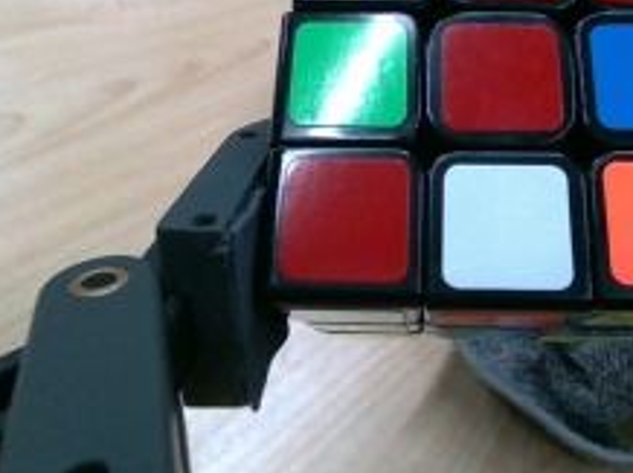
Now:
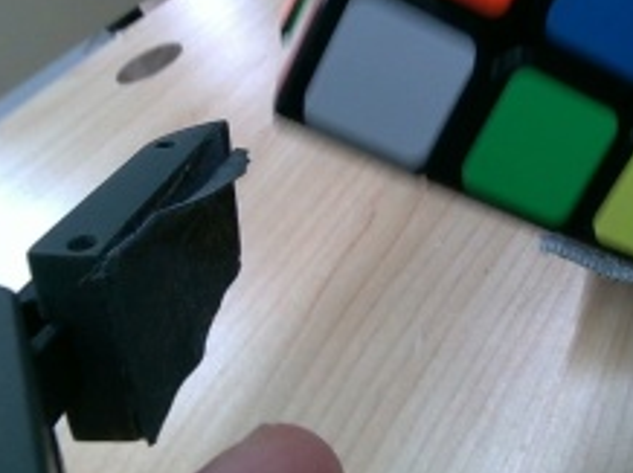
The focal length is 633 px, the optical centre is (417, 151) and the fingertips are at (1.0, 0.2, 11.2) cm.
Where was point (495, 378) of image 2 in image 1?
[343, 412]
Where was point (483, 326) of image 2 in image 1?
[346, 360]
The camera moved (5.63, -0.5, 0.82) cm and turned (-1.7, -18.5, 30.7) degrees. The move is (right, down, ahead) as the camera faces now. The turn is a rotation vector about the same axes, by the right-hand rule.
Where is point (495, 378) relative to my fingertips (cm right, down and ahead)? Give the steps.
Same point in image 1: (343, 412)
Lens distortion: small
With the camera's turn undone = (343, 412) rotated by (1.7, 18.5, -30.7) degrees = (686, 349)
Disparity in x = 686 - 495 = 191 px
Pixels from centre = 686 - 417 = 269 px
Depth = (focal length * move right - pixels from centre * move ahead) / disparity = (633 * 5.63 - 269 * 0.82) / 191 = (3563.79 - 220.58) / 191 = 3343.21 / 191 = 17.5 cm
Right of the camera = (x - centre x) * depth / focal length = (495 - 417) * 17.5 / 633 = 2.2 cm
Down from the camera = (y - centre y) * depth / focal length = (378 - 151) * 17.5 / 633 = 6.3 cm
From the fingertips = (right, down, depth) - fingertips = (2.2, 6.3, 17.5) - (1.0, 0.2, 11.2) = (1.2, 6.1, 6.3) cm
Would the fingertips close on that exact spot? no
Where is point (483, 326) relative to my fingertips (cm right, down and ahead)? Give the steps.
Same point in image 1: (346, 360)
Lens distortion: small
With the camera's turn undone = (346, 360) rotated by (1.7, 18.5, -30.7) degrees = (660, 301)
Disparity in x = 660 - 483 = 177 px
Pixels from centre = 660 - 417 = 243 px
Depth = (focal length * move right - pixels from centre * move ahead) / disparity = (633 * 5.63 - 243 * 0.82) / 177 = (3563.79 - 199.26) / 177 = 3364.53 / 177 = 19.0 cm
Right of the camera = (x - centre x) * depth / focal length = (483 - 417) * 19.0 / 633 = 2.0 cm
Down from the camera = (y - centre y) * depth / focal length = (326 - 151) * 19.0 / 633 = 5.3 cm
From the fingertips = (right, down, depth) - fingertips = (2.0, 5.3, 19.0) - (1.0, 0.2, 11.2) = (1.0, 5.1, 7.8) cm
Would the fingertips close on that exact spot? no
